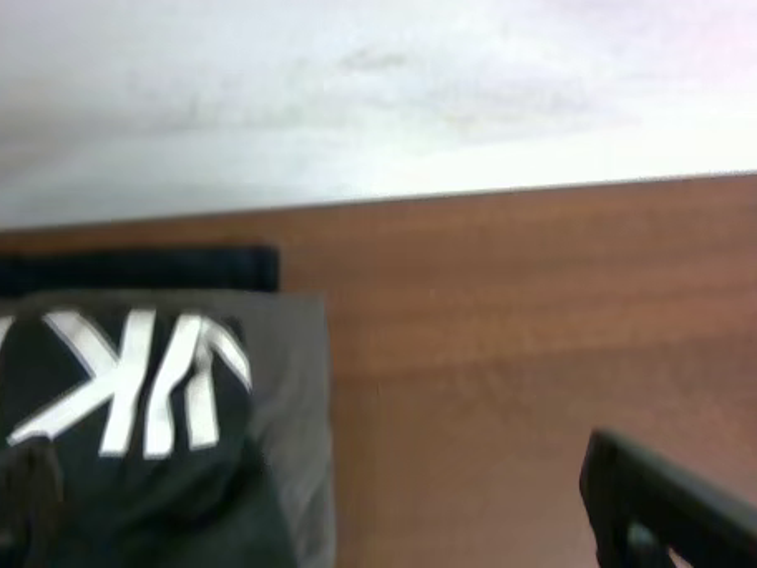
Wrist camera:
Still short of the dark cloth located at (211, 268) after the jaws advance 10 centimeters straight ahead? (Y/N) Y
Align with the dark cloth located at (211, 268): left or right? left
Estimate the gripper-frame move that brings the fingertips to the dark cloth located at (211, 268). 9.0 centimeters left, 11.5 centimeters down and 31.3 centimeters forward
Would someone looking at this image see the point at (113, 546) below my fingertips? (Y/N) Y
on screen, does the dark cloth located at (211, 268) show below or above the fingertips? above
